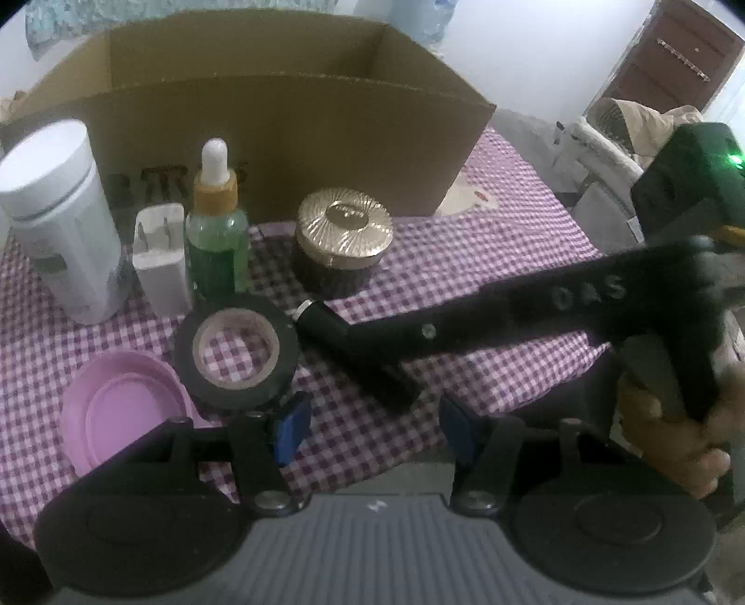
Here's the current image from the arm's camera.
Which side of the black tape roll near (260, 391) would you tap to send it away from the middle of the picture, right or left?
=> right
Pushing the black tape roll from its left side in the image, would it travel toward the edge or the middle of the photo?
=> the middle
